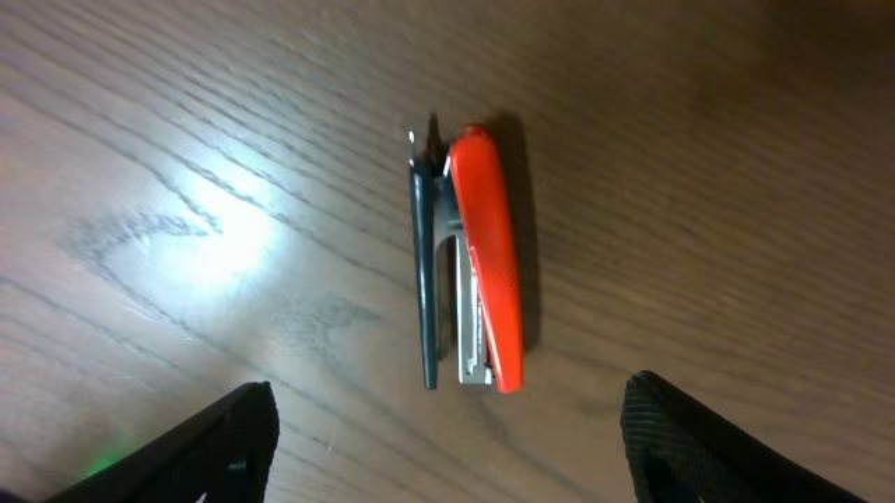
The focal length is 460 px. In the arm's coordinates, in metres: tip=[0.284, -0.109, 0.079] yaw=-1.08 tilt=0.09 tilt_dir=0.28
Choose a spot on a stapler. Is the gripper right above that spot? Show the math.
Stapler: pixel (481, 259)
Spot straight below the gripper: (440, 273)
Gap right in the image: about 0.014 m
Gap up in the image: about 0.009 m
Image right, in the arm's axes = (cos(yaw), sin(yaw)) = (cos(-1.08), sin(-1.08)) = (0.471, -0.882)
Image up, in the arm's axes = (-sin(yaw), cos(yaw)) = (0.882, 0.471)
Move = gap right * image right + gap up * image up = 0.014 * (0.471, -0.882) + 0.009 * (0.882, 0.471) = (0.015, -0.008) m
Goal = tip + move = (0.284, -0.109) + (0.015, -0.008) = (0.299, -0.117) m
Length of the move = sqrt(0.015^2 + (-0.008)^2) = 0.017 m
Lined up (within 0.02 m)? 0.017 < 0.02, so yes
